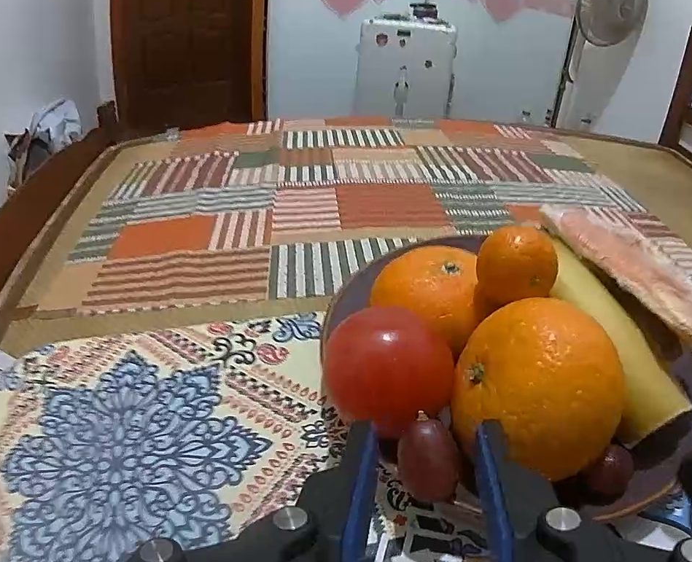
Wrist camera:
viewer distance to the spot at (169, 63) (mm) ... 2256
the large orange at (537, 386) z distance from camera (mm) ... 124
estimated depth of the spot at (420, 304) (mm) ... 185
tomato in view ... YES
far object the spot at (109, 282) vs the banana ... spot at (109, 282)
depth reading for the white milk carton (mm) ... not in frame
